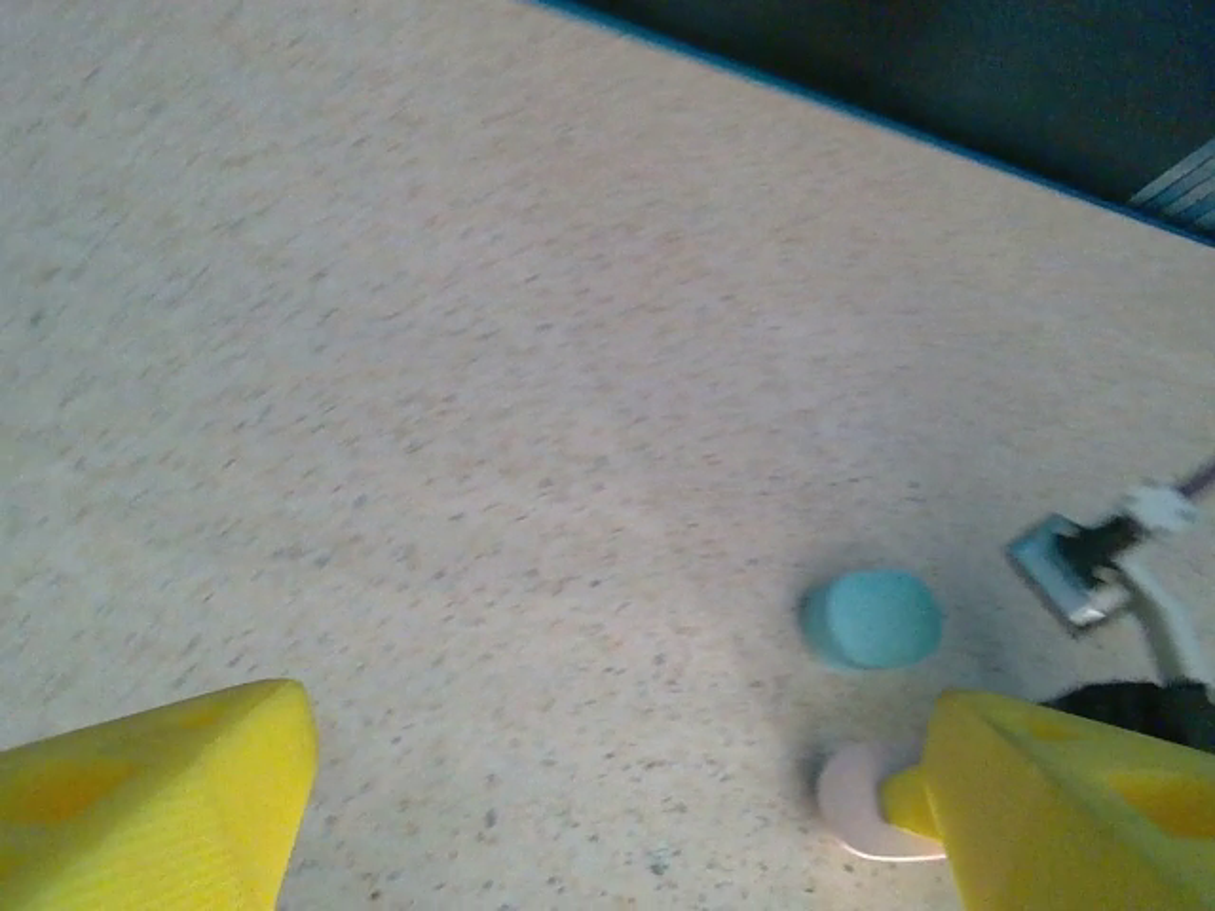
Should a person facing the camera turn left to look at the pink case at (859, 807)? Yes.
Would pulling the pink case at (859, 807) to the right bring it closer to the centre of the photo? No.
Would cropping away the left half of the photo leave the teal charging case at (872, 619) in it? Yes.
